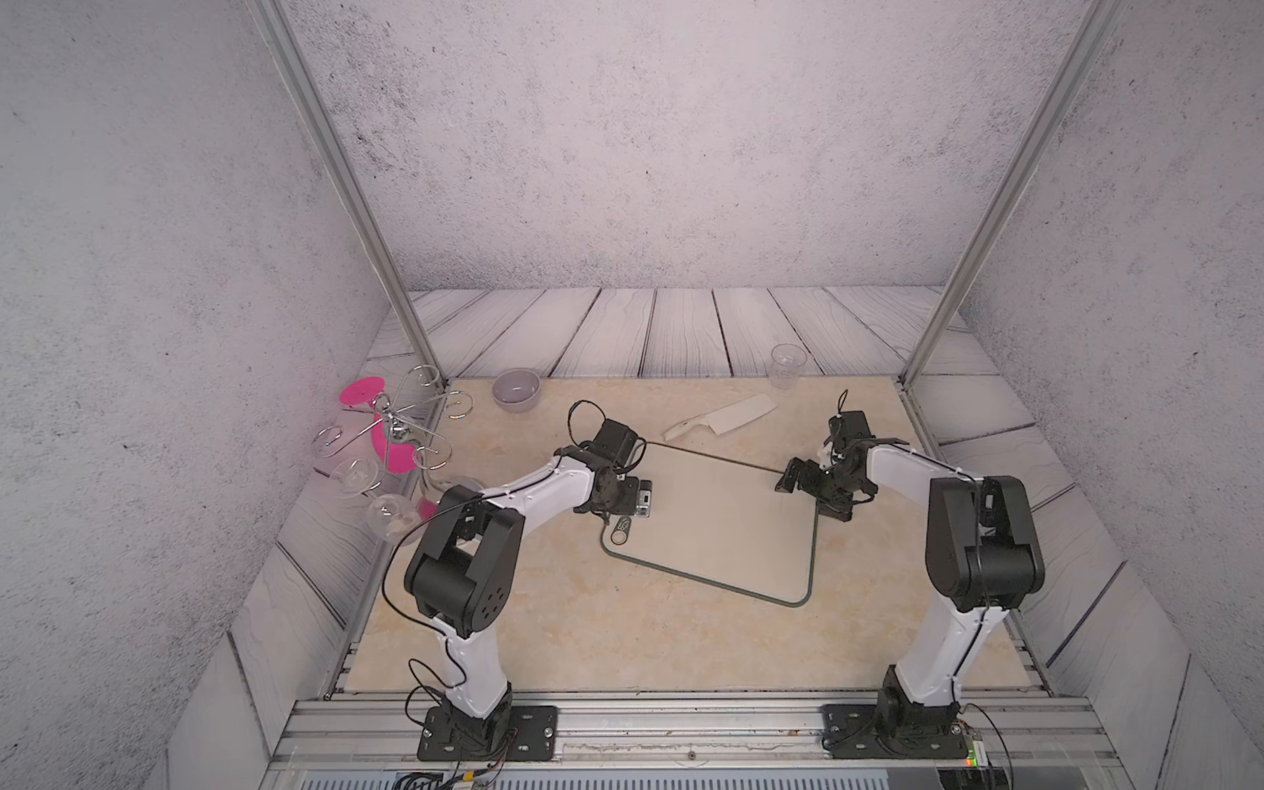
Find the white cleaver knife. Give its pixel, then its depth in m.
(720, 421), 1.151 m
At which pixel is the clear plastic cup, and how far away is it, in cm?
(787, 358), 122.1 cm
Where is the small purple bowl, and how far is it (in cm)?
(515, 390), 117.9 cm
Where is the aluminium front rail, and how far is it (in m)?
(598, 732), 0.757 m
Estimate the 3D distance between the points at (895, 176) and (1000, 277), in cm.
29.1
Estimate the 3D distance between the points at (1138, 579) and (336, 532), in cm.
124.1
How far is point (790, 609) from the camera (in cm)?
86.7
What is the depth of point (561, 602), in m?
0.882
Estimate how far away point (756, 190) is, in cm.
92.4
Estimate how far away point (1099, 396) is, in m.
0.750
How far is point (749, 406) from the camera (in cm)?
118.1
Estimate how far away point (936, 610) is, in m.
0.574
